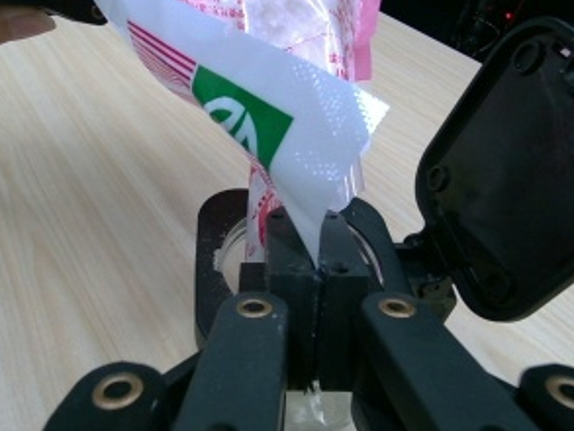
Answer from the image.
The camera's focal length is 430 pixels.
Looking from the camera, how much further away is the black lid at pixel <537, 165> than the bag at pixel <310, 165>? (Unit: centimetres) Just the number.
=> 3.7
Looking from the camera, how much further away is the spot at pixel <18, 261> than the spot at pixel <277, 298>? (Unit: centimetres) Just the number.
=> 14.7
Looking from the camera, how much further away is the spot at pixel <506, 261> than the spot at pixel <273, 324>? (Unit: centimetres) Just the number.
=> 5.6
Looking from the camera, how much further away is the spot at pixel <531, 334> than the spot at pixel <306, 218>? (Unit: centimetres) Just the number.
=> 16.3
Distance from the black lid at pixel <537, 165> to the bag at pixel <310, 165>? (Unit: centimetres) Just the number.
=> 7.3
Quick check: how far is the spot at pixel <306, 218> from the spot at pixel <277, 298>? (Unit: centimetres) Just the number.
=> 1.9
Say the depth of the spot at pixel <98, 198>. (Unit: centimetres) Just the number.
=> 26.5
